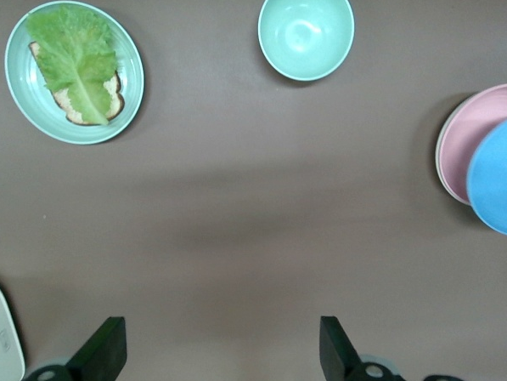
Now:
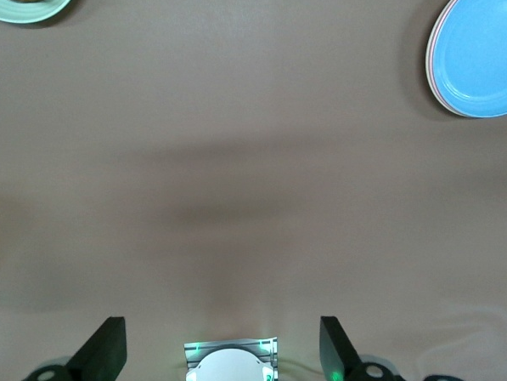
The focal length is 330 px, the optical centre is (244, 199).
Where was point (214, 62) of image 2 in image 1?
[246, 165]
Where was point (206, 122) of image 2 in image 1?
[239, 215]
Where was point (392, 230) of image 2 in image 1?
[413, 307]
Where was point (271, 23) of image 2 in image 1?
[296, 132]
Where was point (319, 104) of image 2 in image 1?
[340, 197]
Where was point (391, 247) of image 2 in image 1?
[413, 323]
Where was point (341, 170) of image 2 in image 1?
[362, 254]
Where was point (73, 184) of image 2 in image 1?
[116, 271]
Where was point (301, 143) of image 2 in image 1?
[324, 231]
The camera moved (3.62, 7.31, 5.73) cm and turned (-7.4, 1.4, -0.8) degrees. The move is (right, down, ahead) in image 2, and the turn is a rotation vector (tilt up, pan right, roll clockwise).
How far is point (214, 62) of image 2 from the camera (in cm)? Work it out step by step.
Same point in image 1: (246, 165)
Lens distortion: small
Corrected for the turn = (246, 165) rotated by (7.4, -1.4, 0.8) degrees = (239, 121)
Shift in y = 121 − 62 = 59 px
Pixels from centre = 121 − 199 = -78 px
Depth = (focal length × move down − pixels from centre × move ahead) / shift = (330 × 7.31 − (-78) × 5.73) / 59 = (2412.3 − (-446.94)) / 59 = 2859.24 / 59 = 48.5 cm
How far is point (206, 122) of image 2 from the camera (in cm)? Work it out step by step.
Same point in image 1: (239, 215)
Lens distortion: small
Corrected for the turn = (239, 215) rotated by (7.4, -1.4, 0.8) degrees = (231, 172)
Shift in y = 172 − 122 = 50 px
Pixels from centre = 172 − 199 = -27 px
Depth = (focal length × move down − pixels from centre × move ahead) / shift = (330 × 7.31 − (-27) × 5.73) / 50 = (2412.3 − (-154.71)) / 50 = 2567.01 / 50 = 51.3 cm
